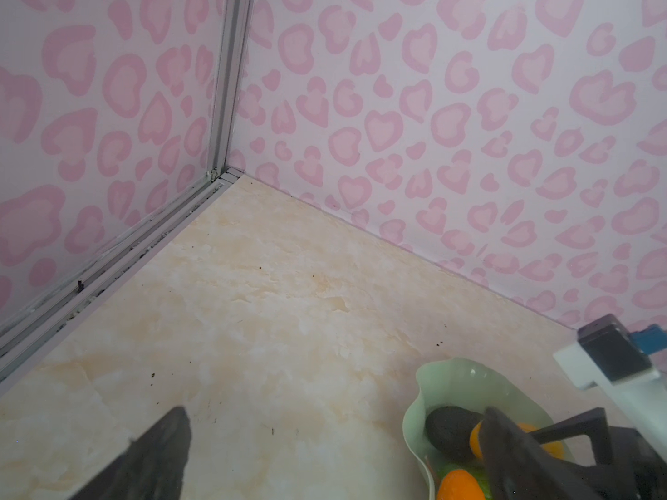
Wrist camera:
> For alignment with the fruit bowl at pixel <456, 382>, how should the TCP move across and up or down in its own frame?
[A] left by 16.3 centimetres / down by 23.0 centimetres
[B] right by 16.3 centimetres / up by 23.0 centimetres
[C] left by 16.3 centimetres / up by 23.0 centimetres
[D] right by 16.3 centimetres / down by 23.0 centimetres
D
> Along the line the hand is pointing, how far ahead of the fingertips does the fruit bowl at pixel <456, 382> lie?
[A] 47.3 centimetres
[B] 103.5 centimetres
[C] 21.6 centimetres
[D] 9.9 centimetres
C
